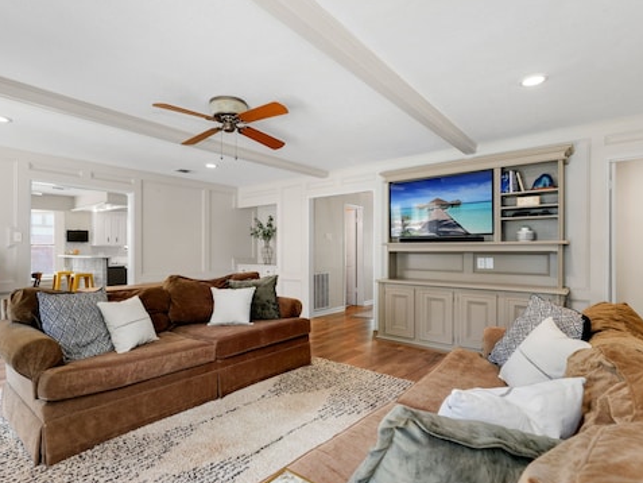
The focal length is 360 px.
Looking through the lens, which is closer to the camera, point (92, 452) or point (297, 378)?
point (92, 452)

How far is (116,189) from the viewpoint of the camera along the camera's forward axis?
531 centimetres

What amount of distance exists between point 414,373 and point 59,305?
3.09 meters

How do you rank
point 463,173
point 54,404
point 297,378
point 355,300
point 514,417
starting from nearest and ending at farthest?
point 514,417 → point 54,404 → point 297,378 → point 463,173 → point 355,300

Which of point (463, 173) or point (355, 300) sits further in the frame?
point (355, 300)

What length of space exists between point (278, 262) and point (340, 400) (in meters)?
3.95

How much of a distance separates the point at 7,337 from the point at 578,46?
13.0 feet

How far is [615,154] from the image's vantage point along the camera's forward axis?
3.65 m

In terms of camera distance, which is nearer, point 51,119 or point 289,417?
point 289,417

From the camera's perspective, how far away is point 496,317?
155 inches

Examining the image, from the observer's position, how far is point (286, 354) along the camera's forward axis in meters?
3.44

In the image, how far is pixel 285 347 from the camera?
3.45m

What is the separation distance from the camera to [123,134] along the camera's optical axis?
3804 millimetres

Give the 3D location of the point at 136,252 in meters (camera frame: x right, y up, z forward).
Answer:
(-2.92, -0.19, 5.55)

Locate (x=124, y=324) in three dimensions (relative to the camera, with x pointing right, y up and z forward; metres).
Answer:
(-1.48, -0.62, 2.62)

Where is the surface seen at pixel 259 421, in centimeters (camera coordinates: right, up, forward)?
(-44, -126, 245)

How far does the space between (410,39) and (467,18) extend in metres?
0.32

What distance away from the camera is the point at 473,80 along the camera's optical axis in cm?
273

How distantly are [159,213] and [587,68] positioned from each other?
565 centimetres

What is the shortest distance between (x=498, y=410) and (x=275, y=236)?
20.9 ft

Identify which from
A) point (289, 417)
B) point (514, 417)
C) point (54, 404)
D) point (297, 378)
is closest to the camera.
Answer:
point (514, 417)

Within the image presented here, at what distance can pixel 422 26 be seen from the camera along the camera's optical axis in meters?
2.07

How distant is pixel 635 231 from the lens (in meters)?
4.55
